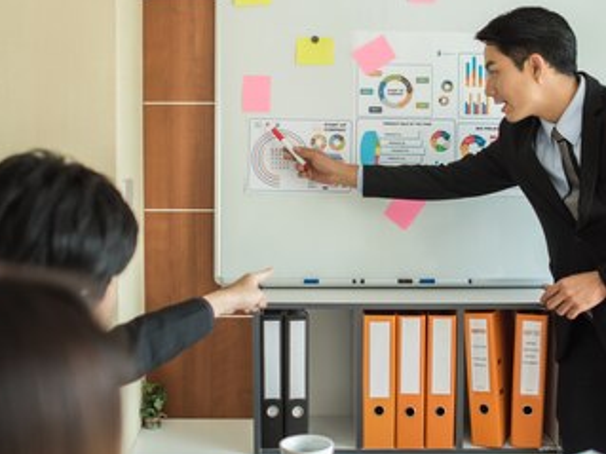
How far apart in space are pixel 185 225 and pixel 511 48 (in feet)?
3.84

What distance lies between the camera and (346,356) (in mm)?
2969

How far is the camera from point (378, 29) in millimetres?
2853

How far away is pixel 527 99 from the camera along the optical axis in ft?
7.61

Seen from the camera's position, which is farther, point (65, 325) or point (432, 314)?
point (432, 314)

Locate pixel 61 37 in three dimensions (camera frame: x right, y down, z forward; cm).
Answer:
(-65, -51, 252)

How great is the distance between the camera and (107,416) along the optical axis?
0.63m

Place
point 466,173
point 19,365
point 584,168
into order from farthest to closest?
point 466,173 → point 584,168 → point 19,365

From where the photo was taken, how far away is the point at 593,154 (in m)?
2.23

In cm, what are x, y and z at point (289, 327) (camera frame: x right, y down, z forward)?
(-4, 27, 260)

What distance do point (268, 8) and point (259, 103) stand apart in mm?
290

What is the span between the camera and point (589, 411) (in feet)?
7.87

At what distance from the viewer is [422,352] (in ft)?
8.70

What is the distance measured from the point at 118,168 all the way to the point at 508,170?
1062 millimetres

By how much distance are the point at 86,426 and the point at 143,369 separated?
3.39ft

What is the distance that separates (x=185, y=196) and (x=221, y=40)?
0.49 m

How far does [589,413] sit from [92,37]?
5.31ft

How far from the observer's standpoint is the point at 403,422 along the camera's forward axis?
269 centimetres

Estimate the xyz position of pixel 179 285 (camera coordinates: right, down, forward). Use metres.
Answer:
(-0.38, 0.18, 2.97)

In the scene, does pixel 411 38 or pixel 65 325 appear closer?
pixel 65 325

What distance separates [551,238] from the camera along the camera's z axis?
244 centimetres

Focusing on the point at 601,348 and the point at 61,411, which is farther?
the point at 601,348

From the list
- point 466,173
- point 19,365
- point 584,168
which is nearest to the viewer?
point 19,365
